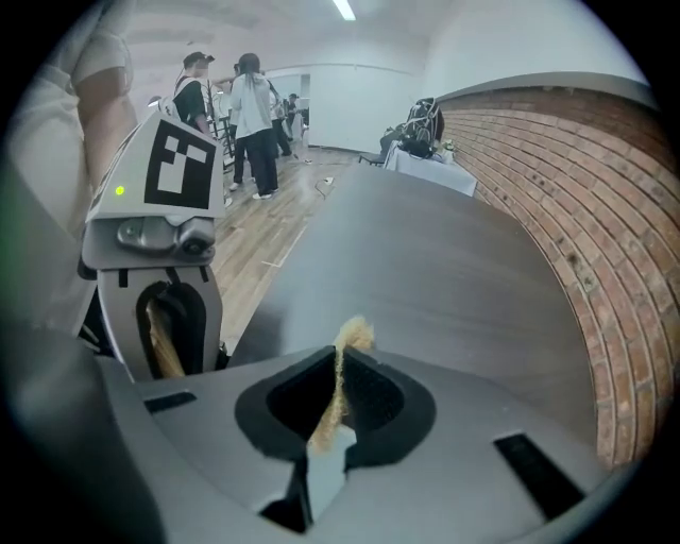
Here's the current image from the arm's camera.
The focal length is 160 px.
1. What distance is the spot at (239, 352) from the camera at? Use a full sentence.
The scene depth at the spot at (239, 352) is 146 millimeters.
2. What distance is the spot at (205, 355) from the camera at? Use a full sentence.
The scene depth at the spot at (205, 355) is 98 millimeters.
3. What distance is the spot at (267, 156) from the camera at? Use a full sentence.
The scene depth at the spot at (267, 156) is 1417 millimeters.
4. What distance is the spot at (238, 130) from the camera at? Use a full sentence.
The scene depth at the spot at (238, 130) is 1047 millimeters.
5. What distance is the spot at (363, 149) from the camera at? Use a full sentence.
The scene depth at the spot at (363, 149) is 3055 millimeters.
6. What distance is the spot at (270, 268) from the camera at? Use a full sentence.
The scene depth at the spot at (270, 268) is 1127 millimeters.
